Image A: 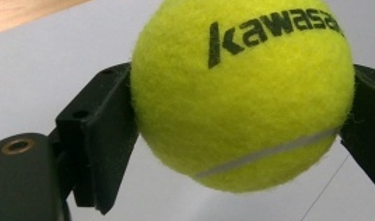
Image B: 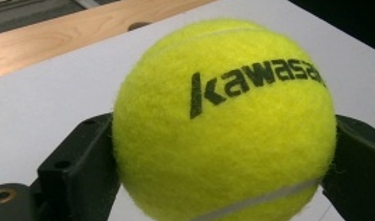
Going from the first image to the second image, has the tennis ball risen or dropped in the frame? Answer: dropped
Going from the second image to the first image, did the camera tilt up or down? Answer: down
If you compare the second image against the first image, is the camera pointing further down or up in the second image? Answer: up
